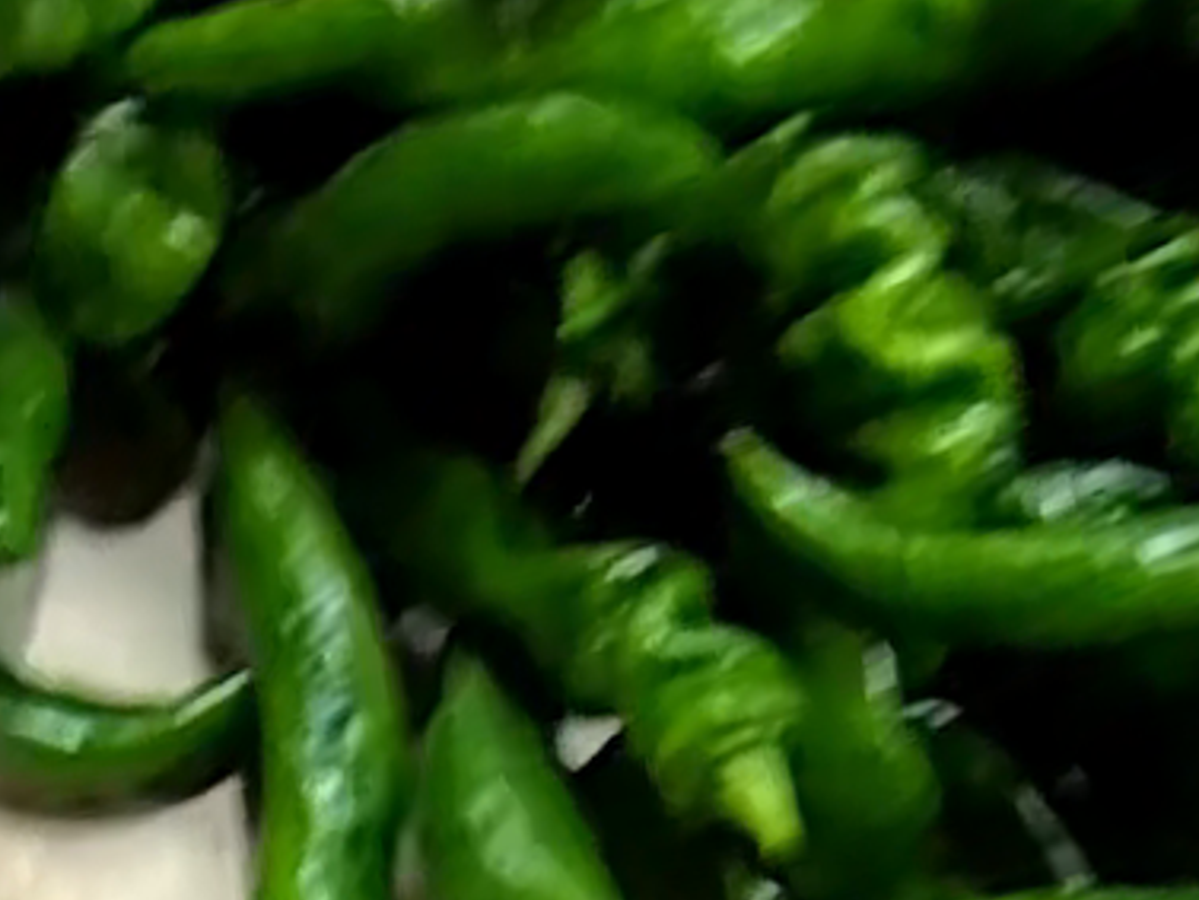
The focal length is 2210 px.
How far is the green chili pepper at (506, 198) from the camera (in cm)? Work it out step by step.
Edge pixels: (251, 300), (691, 122)
Real size ≈ 8.8 cm
Size in the image = √((691 − 251)² + (300 − 122)²) = 475 px
Depth = focal length × real size ÷ size in the image = 2210 × 8.8 ÷ 475 = 40.9 cm
